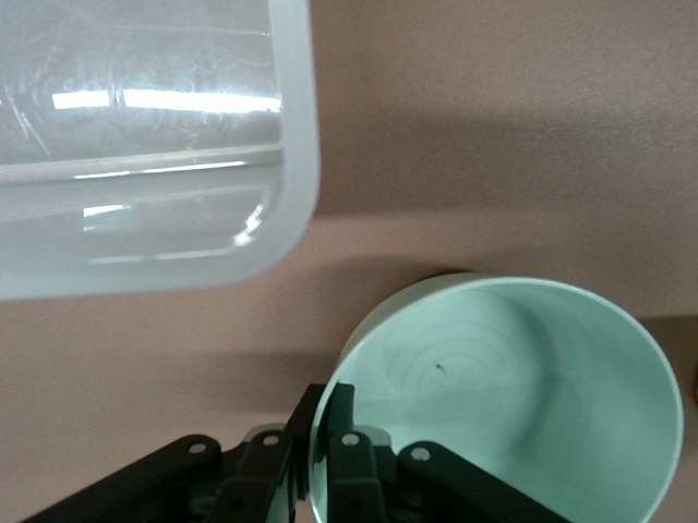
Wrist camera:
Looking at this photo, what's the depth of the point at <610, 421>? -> I'd estimate 14.0 cm.
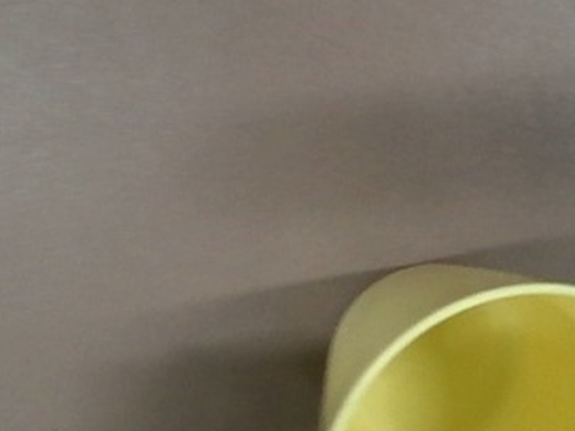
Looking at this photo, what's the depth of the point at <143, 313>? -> I'd estimate 22.6 cm.
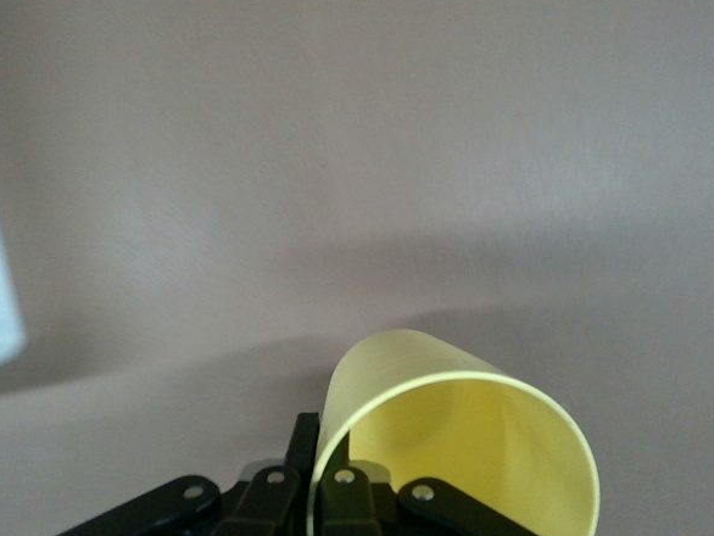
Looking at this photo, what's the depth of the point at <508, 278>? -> I'd estimate 26.6 cm.
